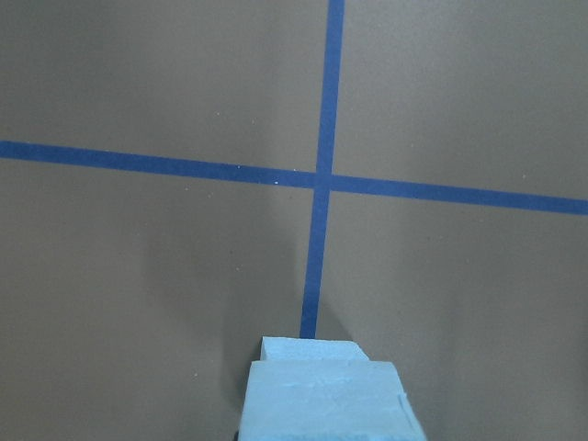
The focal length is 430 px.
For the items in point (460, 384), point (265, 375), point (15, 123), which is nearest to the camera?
point (265, 375)

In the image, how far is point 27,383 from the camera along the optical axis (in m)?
0.250

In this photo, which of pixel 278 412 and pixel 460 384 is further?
pixel 460 384

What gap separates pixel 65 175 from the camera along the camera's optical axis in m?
0.247

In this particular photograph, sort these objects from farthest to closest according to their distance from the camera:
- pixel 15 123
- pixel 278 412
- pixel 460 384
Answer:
pixel 460 384
pixel 15 123
pixel 278 412

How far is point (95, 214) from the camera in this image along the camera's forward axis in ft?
0.818

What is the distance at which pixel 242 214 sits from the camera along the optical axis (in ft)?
0.847

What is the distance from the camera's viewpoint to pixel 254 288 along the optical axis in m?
0.261

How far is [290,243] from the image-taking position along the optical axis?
0.262 m

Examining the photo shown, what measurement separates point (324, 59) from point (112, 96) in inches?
4.99

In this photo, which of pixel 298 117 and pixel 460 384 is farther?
pixel 460 384

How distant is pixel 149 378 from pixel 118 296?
0.174 feet

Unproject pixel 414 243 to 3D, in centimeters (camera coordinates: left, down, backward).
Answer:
(-7.7, 1.3, -27.1)

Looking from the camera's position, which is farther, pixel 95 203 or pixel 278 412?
pixel 95 203

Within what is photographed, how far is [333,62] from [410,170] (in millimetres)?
81

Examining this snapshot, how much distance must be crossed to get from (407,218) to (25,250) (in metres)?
0.229

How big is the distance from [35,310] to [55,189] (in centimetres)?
7.1

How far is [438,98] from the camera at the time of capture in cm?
26.7

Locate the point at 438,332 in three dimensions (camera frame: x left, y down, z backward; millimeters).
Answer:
(-94, 71, -276)

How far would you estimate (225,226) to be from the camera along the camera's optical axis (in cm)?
25.8

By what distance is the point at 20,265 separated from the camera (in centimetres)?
24.7

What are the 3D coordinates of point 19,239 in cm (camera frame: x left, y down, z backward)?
(15.8, 1.0, -24.6)

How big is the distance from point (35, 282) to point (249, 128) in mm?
154
